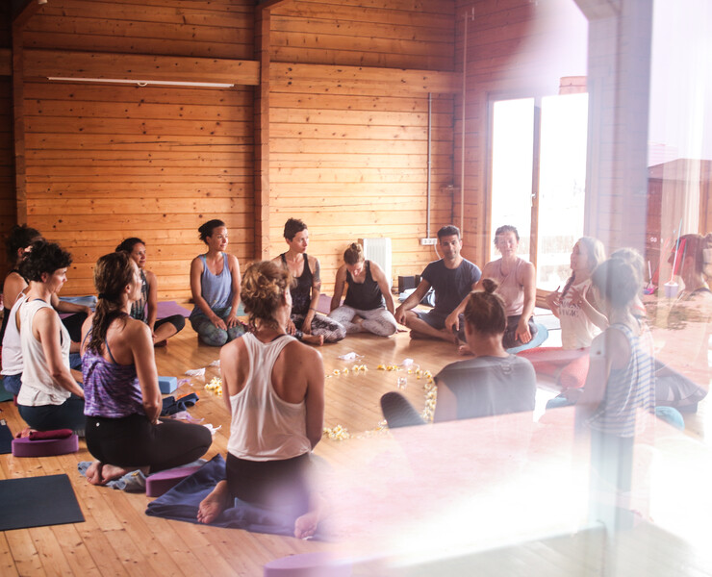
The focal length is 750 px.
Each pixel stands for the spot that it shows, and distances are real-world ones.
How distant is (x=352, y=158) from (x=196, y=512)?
516 cm

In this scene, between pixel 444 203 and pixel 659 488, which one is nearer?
pixel 659 488

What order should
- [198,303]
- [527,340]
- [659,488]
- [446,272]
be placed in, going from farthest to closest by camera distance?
[198,303]
[446,272]
[527,340]
[659,488]

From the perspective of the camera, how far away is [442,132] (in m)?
7.38

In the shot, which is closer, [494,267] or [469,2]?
[494,267]

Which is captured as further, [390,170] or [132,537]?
[390,170]

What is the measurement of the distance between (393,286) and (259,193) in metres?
1.57

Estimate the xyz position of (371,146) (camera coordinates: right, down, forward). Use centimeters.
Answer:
(15, -136, 717)

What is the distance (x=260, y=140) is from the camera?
6609mm

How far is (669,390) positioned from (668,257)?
227mm

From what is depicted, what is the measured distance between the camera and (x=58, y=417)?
3.03 m

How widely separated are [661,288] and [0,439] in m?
2.75

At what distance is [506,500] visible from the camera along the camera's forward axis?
4.59ft

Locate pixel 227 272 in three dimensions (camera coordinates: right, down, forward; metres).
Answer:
(-0.84, -0.10, 4.91)

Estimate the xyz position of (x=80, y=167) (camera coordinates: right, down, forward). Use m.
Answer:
(-2.27, -0.99, 6.18)

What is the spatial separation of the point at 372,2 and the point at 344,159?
1.47 metres

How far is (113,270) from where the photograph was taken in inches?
99.8

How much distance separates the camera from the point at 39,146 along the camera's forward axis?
6.02 m

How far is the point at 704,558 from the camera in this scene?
128cm

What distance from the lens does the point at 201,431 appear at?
2.79m

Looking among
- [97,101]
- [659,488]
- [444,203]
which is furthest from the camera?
[444,203]

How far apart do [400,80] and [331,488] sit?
5.62 metres

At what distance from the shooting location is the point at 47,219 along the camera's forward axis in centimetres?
607
